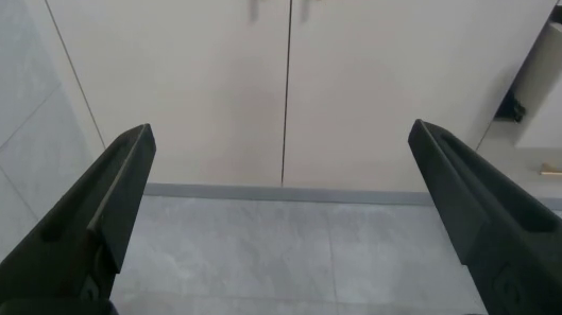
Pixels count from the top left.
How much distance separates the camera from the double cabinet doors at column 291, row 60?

641 millimeters

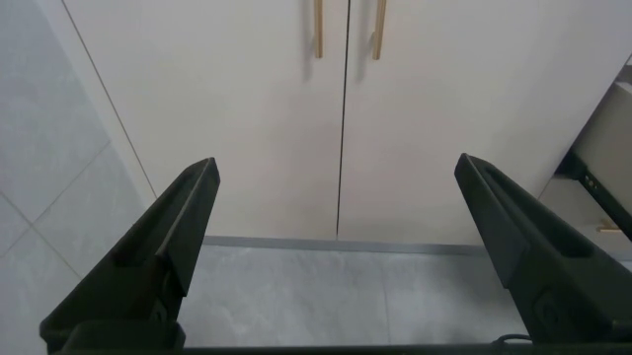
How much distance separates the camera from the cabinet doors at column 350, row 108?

560 millimeters

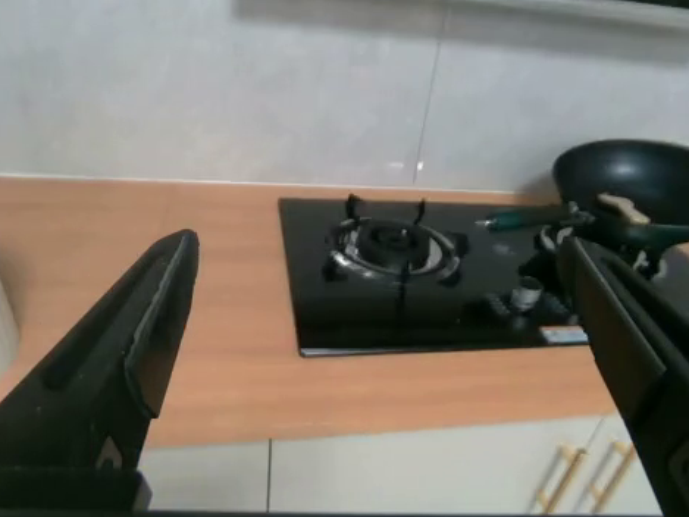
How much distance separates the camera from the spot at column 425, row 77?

917 millimeters

